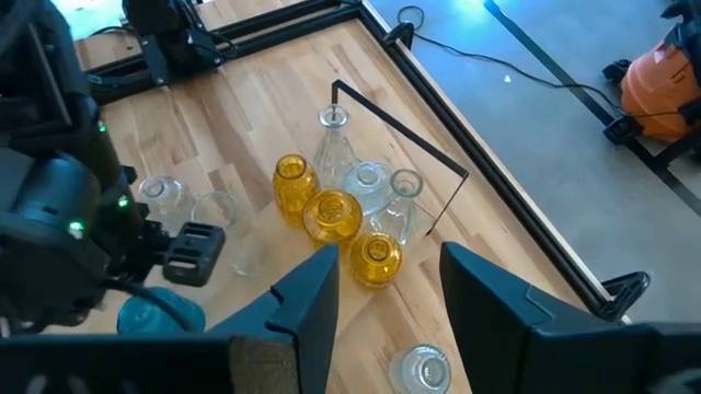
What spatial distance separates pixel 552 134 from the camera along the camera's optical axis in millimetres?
1719

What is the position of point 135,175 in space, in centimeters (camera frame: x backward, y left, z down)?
(-28.6, 18.0, -1.7)

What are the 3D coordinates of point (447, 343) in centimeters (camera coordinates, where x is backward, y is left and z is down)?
(-48.9, -12.4, 20.2)

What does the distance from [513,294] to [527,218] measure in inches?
21.48

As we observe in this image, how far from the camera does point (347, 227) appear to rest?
0.416m

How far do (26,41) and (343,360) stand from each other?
1.457 feet

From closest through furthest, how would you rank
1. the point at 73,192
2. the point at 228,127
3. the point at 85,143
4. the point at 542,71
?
1. the point at 73,192
2. the point at 85,143
3. the point at 228,127
4. the point at 542,71

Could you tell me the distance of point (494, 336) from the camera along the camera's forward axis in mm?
71

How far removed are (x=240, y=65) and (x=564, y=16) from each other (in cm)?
221.5

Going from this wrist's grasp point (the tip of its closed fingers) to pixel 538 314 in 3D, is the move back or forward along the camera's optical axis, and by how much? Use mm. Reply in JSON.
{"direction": "back", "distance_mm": 46}

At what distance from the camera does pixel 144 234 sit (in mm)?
297

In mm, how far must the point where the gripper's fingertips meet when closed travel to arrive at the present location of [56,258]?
174

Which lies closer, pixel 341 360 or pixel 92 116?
pixel 92 116

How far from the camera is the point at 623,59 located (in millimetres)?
1833

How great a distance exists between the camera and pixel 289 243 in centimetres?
49.4

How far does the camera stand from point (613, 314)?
0.486 m

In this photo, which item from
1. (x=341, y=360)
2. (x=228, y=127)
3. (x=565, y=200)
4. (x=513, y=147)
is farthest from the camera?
(x=513, y=147)

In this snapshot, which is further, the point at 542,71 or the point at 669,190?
the point at 542,71

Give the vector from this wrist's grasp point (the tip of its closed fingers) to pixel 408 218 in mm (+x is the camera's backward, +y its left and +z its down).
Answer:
(-348, -54, 9)

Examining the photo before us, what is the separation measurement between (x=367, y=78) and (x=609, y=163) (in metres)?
1.515

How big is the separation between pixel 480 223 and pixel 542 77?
1688mm

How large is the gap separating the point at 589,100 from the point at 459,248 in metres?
2.154

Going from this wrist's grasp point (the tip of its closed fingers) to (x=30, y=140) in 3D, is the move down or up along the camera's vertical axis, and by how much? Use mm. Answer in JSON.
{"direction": "up", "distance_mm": 48}

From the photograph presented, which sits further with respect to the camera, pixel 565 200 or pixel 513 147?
pixel 513 147

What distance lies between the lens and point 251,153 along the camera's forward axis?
1.987ft

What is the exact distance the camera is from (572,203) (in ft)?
5.114

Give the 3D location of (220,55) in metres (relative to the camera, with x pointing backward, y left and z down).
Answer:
(-0.675, 0.261, -0.270)
